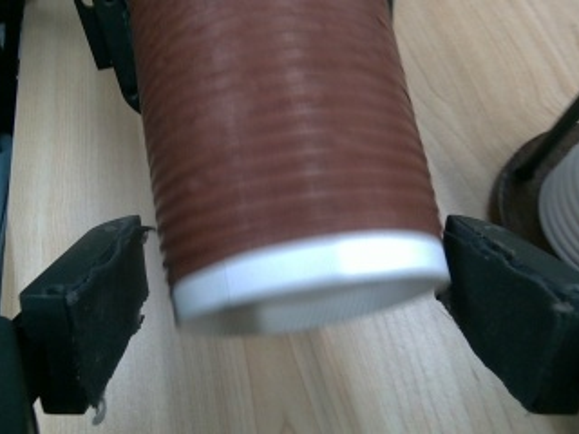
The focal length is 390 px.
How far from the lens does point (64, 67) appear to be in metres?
0.256

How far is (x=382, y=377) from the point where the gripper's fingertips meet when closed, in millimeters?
90

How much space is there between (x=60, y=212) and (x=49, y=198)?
13mm

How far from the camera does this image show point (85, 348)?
67 millimetres

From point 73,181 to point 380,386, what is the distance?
0.192 m

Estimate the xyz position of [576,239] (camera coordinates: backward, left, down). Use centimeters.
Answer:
(-16.3, -11.3, 0.9)

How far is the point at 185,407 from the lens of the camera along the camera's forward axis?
163 mm

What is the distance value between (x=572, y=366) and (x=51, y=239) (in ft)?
0.718

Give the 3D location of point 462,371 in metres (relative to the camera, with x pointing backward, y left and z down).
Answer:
(-0.167, -0.071, 0.064)

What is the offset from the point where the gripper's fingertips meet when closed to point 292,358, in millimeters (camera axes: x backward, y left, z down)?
(-58, -1, 55)

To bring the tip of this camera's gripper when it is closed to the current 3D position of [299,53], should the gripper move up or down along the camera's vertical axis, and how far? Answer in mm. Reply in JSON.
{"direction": "up", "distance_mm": 30}

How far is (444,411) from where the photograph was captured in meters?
0.161

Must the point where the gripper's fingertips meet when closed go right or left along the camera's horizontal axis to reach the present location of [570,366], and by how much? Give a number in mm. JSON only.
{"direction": "right", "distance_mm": 45}

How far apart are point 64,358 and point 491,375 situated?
0.163m

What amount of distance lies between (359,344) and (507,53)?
0.196 metres

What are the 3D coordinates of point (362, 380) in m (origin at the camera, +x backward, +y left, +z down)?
(-0.166, -0.030, 0.068)

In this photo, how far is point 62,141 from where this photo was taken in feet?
0.750

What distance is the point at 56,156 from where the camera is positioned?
224 mm

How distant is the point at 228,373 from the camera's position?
0.169 metres

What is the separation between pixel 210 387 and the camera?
0.166m

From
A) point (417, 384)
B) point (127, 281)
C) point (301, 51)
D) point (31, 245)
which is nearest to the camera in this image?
point (301, 51)

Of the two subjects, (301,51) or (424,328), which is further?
(424,328)

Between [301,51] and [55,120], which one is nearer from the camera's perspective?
[301,51]

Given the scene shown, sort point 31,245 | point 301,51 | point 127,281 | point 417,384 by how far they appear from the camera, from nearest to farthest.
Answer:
1. point 301,51
2. point 127,281
3. point 417,384
4. point 31,245

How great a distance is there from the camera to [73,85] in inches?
9.79

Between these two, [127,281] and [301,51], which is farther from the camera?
[127,281]

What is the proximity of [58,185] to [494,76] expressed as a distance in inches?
10.21
